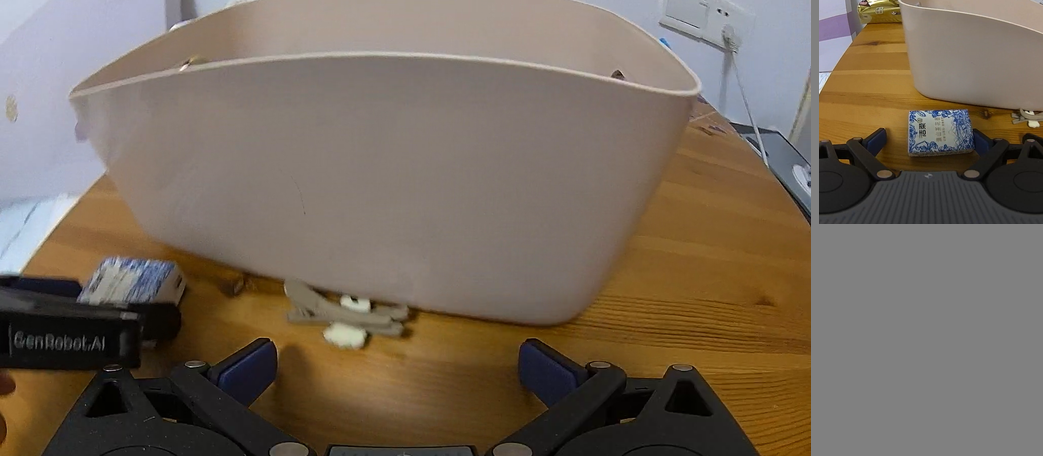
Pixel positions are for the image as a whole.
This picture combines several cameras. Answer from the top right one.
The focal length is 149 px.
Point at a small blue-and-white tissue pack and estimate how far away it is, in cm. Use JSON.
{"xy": [940, 132], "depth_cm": 13.4}
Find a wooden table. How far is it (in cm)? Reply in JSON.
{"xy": [872, 92], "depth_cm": 19.6}
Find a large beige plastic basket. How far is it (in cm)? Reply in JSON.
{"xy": [987, 61], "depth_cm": 11.5}
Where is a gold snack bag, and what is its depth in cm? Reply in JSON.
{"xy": [880, 9], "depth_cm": 31.2}
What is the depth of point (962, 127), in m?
0.135
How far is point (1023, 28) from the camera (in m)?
0.081
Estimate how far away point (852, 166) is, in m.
0.060
